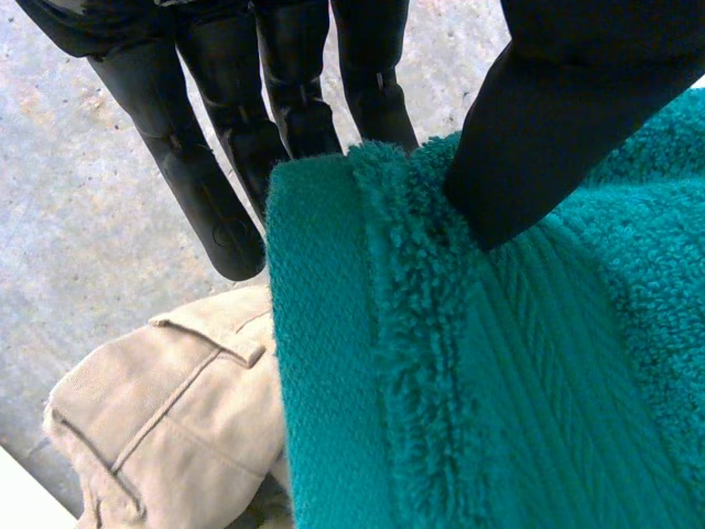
Q: Estimate the camera's range to the point at [150, 165]. Measure in centimetres. Number only.
A: 50.3
Q: From the camera, how far is the beige garment at [164, 408], in centimetres? Number only.
A: 16.7
Q: Let me know the depth of the point at [252, 409]. Measure in centimetres. Number only.
A: 17.7
Q: How far into the scene is the point at [49, 508], counting from the camera, in centimetres? Number only.
A: 47.9
Q: Which one's further back, the point at [61, 153] or the point at [186, 319]?
A: point at [61, 153]
Q: How far is the point at [19, 41] from me, looking through this camera, in centimetres? Number only.
A: 46.7
Q: How far is the point at [138, 137] from where the picture was taken, in centimetres? Number only.
A: 49.9
Q: How far do you reckon the beige garment at [164, 408] is from the point at [252, 409], in centimetres? Number only.
A: 3.4
